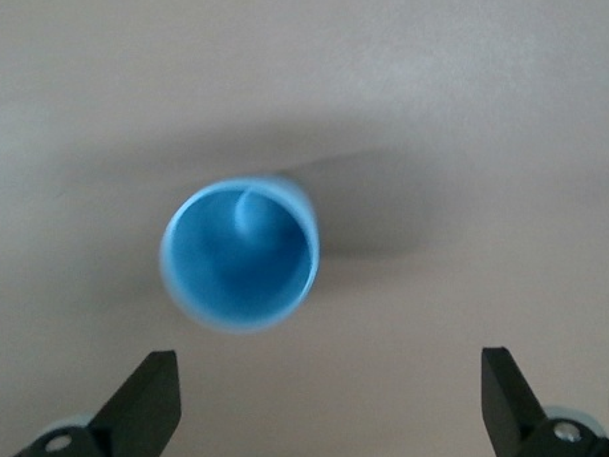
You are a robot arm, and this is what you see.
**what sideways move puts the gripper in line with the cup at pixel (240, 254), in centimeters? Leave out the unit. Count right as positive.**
-6.7

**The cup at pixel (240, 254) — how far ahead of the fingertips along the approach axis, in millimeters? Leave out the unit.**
164

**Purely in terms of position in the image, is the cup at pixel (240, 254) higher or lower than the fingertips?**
higher

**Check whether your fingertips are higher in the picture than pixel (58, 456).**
yes

